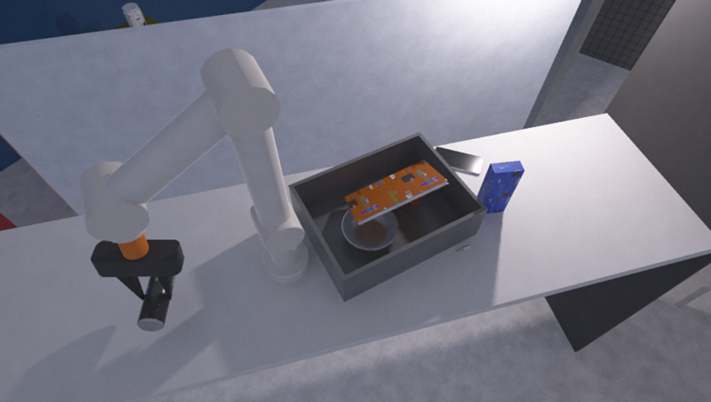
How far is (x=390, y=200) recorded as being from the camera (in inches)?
40.80

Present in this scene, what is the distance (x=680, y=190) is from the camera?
3.924 feet

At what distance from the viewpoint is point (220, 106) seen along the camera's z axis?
57.2 centimetres

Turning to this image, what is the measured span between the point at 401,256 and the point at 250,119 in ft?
1.683

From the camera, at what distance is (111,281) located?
1039 millimetres

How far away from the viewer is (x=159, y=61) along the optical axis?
48.28 inches

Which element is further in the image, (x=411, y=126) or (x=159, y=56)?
(x=411, y=126)

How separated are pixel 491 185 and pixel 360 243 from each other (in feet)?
1.191

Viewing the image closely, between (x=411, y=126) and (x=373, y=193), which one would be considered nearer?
(x=373, y=193)

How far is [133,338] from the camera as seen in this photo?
95.7 centimetres

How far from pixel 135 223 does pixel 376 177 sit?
0.688m

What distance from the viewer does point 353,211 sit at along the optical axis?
3.485 feet

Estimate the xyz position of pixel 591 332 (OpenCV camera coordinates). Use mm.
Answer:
(965, 540, 1715)

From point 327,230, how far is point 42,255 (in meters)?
0.735

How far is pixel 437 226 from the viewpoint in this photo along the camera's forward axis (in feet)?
3.719

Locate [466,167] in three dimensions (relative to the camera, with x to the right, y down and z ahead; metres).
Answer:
(0.331, -0.101, 1.250)

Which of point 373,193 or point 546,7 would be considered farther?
point 546,7
